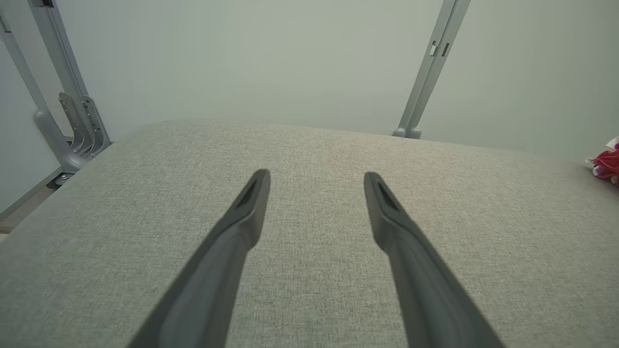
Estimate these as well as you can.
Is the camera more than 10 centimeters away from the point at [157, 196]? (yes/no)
Yes.
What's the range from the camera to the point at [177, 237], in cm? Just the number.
20.5
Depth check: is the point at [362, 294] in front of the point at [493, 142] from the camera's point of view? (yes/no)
Yes.
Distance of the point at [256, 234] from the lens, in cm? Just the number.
8.4
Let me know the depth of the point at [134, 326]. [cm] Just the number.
15.0
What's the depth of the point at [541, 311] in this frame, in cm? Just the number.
18.3
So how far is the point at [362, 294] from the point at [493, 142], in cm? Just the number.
79.7
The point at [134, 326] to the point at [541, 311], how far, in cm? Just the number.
31.2
